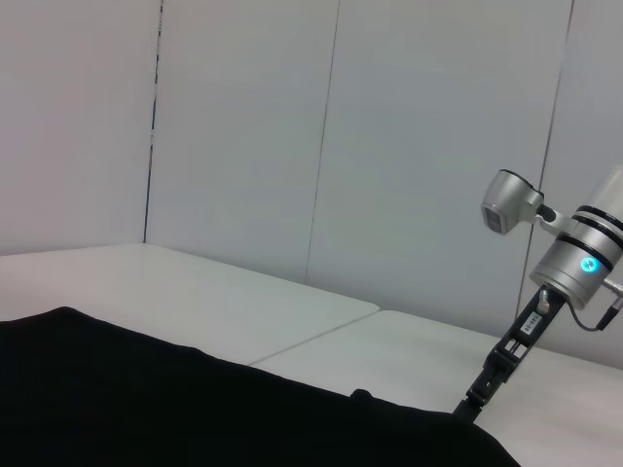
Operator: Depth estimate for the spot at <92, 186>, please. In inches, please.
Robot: 43.6 in
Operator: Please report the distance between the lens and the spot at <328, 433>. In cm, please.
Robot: 51.7 cm
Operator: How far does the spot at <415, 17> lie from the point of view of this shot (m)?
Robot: 0.944 m
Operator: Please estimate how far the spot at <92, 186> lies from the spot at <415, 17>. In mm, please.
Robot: 642 mm
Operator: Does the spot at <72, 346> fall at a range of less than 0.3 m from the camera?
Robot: no
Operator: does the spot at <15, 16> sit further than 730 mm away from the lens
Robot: yes
